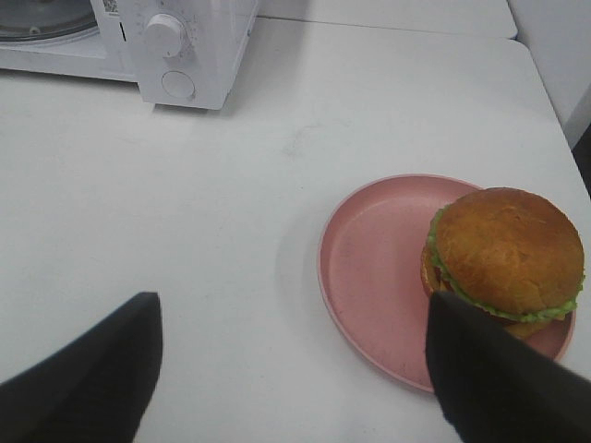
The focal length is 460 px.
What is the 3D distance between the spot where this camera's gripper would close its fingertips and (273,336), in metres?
0.257

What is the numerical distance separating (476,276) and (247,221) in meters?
0.212

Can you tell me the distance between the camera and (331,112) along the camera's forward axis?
55.1cm

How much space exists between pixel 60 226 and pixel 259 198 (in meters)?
0.186

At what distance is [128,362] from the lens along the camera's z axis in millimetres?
95

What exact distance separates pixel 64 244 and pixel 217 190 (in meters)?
0.146

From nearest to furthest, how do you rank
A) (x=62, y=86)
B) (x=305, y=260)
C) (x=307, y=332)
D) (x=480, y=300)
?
1. (x=480, y=300)
2. (x=307, y=332)
3. (x=305, y=260)
4. (x=62, y=86)

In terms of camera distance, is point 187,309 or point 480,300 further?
point 187,309

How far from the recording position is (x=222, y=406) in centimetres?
33.1

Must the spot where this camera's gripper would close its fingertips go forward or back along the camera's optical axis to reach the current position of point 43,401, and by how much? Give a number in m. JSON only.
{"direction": "back", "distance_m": 0.051}

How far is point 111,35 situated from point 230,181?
187mm

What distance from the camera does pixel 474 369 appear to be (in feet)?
0.315

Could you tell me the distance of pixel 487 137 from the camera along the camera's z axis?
529 mm

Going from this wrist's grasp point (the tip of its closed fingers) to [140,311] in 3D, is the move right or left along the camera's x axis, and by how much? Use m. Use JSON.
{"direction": "left", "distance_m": 0.034}

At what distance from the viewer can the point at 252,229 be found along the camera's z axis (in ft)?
1.424

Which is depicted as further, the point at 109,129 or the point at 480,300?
the point at 109,129

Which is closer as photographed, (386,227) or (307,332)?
(307,332)

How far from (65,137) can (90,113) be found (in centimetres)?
4.6

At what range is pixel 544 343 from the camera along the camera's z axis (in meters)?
0.348

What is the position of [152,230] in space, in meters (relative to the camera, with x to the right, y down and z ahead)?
(-0.133, 0.025, 0.430)

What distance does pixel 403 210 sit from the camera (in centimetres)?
44.0

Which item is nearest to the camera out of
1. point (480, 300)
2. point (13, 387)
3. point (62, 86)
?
point (13, 387)

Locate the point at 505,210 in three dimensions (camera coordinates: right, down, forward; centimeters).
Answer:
(14.4, 0.5, 31.9)

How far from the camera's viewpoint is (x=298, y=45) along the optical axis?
64.0cm

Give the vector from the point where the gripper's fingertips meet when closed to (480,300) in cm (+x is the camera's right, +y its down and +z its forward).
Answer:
(12.8, 3.6, 20.1)

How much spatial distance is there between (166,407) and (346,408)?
12.8 centimetres

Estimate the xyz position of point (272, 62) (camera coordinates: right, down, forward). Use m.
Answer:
(-0.030, -0.188, 0.612)
